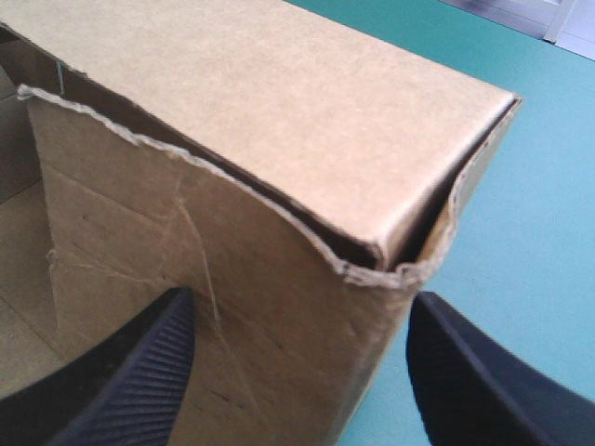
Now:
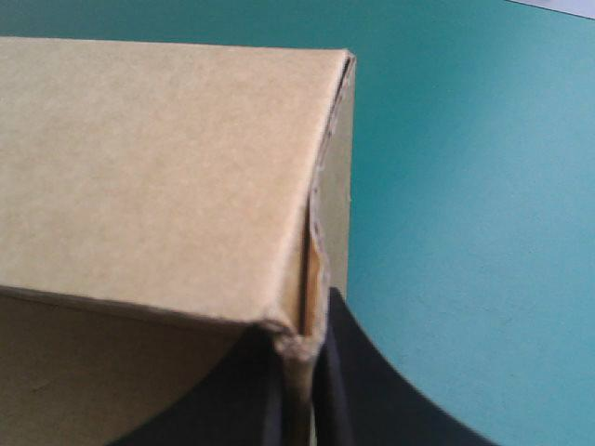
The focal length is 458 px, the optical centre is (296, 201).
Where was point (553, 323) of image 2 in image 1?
[511, 297]
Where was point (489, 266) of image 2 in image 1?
[463, 245]
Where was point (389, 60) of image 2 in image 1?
hidden
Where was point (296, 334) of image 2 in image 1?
moved
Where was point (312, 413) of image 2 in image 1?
moved
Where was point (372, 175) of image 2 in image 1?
hidden
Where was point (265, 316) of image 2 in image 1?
moved
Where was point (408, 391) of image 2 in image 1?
on the gripper
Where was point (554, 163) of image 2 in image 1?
[528, 171]
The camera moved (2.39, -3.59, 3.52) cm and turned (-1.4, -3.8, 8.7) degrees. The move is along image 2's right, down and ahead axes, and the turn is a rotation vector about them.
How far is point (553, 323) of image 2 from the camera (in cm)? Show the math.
In image 1: (511, 297)
Lens distortion: small
Without the rotation = (511, 297) rotated by (1.4, 3.8, -8.7) degrees = (560, 252)
Parallax in y = 252 - 323 = -71 px
Pixels from centre = 252 - 201 = 51 px
Depth = (focal length * move down - pixels from centre * move ahead) / parallax = (458 * (-3.59) - 51 * 3.52) / (-71) = (-1644.22 - 179.52) / (-71) = -1823.74 / (-71) = 25.7 cm
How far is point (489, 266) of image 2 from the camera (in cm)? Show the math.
In image 1: (463, 245)
Lens distortion: small
Without the rotation = (463, 245) rotated by (1.4, 3.8, -8.7) degrees = (502, 206)
Parallax in y = 206 - 266 = -60 px
Pixels from centre = 206 - 201 = 5 px
Depth = (focal length * move down - pixels from centre * move ahead) / parallax = (458 * (-3.59) - 5 * 3.52) / (-60) = (-1644.22 - 17.6) / (-60) = -1661.82 / (-60) = 27.7 cm
